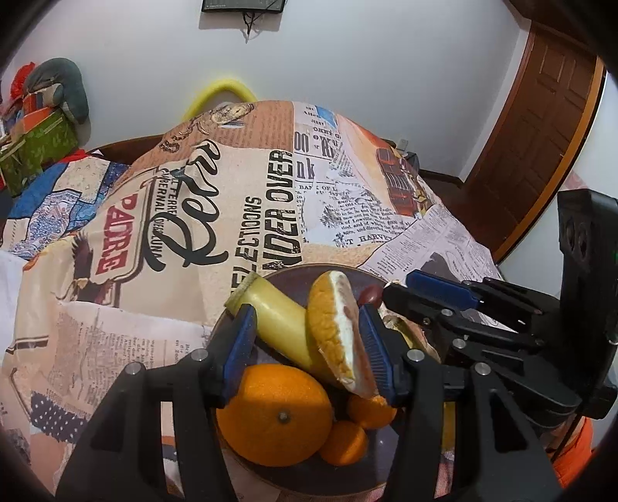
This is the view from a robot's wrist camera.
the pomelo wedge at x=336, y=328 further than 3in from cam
Yes.

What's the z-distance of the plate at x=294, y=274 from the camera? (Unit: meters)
It's roughly 0.199m from the lens.

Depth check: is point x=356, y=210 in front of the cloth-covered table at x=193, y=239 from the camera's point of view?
No.

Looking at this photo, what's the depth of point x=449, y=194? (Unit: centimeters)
Approximately 182.4cm.

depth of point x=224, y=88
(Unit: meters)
Around 0.977m.

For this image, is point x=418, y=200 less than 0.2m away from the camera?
No.

